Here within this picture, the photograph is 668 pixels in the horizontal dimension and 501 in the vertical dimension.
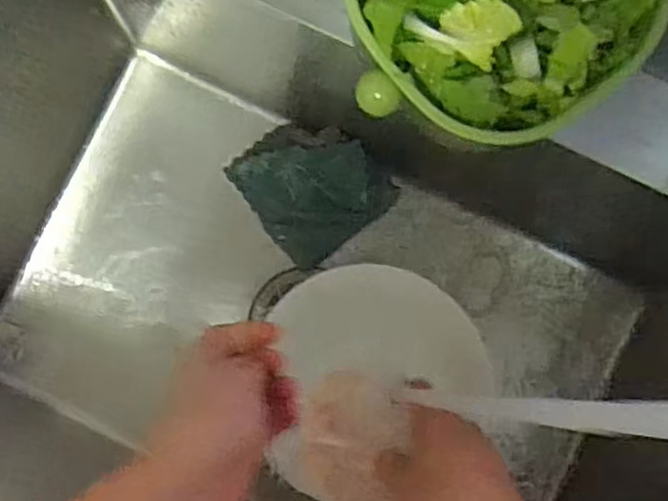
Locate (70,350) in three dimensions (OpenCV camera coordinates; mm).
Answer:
(-240, 91, 592)

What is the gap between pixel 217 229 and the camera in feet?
2.01

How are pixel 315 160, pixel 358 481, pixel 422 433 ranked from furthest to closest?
pixel 315 160, pixel 358 481, pixel 422 433

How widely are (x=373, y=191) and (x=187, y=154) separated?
6.94 inches

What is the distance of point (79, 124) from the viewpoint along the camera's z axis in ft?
2.00

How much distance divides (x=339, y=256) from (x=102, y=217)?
222mm

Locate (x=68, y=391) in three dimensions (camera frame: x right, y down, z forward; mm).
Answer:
(-241, 128, 590)

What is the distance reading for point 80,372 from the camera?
592mm

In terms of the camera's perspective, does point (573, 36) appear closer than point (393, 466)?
Yes

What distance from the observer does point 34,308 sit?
58.5cm

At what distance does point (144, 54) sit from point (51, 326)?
26.2 cm

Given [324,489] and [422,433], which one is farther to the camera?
[324,489]

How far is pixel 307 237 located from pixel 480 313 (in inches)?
6.86

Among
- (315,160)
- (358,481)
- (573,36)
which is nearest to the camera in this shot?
(573,36)

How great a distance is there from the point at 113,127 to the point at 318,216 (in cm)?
20.6

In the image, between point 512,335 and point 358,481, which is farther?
point 512,335

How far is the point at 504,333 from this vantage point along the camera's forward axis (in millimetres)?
615

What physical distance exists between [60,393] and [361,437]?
0.29 m

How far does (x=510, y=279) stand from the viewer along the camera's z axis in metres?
0.61

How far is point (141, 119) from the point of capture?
23.81 inches

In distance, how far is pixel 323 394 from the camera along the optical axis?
506 mm

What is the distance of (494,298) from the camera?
0.62 m

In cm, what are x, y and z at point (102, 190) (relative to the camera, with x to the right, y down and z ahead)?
(-21.4, -5.5, 60.2)
